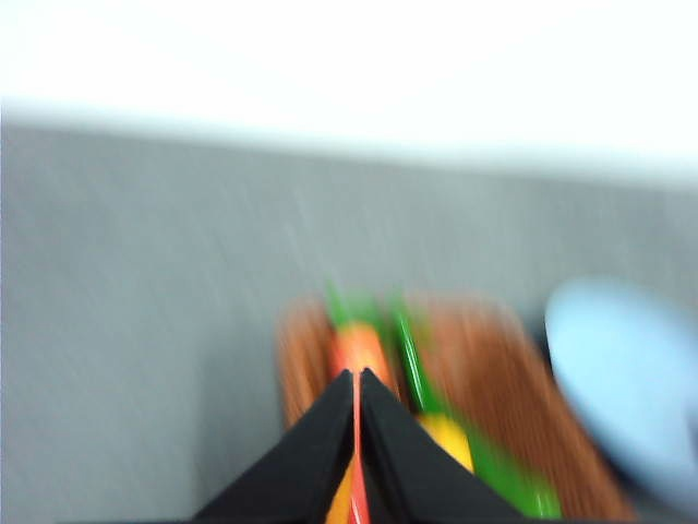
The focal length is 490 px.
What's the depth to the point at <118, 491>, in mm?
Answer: 322 millimetres.
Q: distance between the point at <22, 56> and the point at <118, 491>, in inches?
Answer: 22.6 inches.
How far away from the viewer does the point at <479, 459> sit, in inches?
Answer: 13.7 inches.
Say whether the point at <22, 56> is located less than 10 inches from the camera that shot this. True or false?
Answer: False.
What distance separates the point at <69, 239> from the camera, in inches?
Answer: 20.4 inches.
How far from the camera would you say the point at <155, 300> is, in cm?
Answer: 46.7 centimetres.
